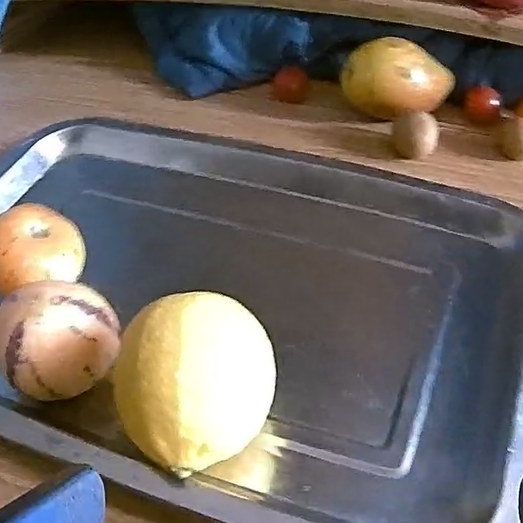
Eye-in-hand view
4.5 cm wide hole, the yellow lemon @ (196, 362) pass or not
No.
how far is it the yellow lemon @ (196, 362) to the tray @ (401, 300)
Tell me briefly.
The distance is about 11.6 cm.
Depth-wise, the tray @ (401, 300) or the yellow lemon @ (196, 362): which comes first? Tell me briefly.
The yellow lemon, it seems.
